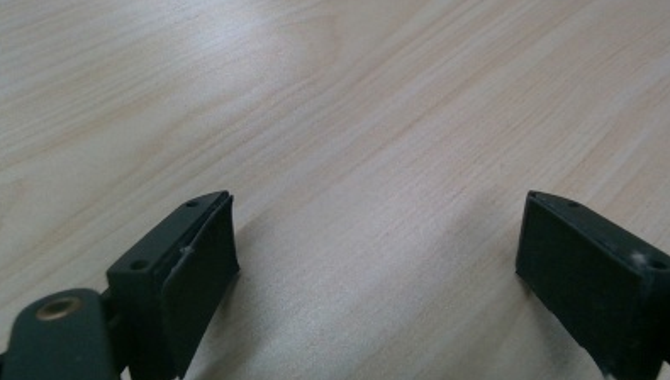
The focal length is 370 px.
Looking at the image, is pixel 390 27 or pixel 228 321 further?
pixel 390 27

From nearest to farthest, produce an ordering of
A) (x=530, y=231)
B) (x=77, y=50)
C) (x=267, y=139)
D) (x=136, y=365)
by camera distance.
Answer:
(x=136, y=365)
(x=530, y=231)
(x=267, y=139)
(x=77, y=50)

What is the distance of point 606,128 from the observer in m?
0.128

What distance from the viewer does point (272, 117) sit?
129 millimetres

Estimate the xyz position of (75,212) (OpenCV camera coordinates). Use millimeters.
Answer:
(-78, 7, 112)

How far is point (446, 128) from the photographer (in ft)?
0.419

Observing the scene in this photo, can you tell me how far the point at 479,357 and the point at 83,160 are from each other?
0.133m

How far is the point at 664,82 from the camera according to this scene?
138mm

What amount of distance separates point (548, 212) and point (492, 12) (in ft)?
0.385

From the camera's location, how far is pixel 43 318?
57 mm

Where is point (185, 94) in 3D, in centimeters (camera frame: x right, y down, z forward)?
(-5.4, -3.5, 13.4)

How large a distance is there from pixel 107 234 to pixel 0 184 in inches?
1.65

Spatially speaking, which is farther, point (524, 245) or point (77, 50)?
point (77, 50)

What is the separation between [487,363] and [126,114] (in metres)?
0.138

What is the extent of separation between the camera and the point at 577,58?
0.145 metres

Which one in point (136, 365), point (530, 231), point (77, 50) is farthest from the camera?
point (77, 50)

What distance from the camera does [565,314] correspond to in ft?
0.246

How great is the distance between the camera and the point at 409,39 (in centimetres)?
14.9

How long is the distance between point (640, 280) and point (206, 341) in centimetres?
9.4

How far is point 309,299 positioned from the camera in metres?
0.100

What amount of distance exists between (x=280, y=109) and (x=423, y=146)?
52mm

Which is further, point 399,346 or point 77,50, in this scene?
point 77,50

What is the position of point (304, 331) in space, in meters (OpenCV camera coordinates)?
(-0.008, 0.037, 0.096)
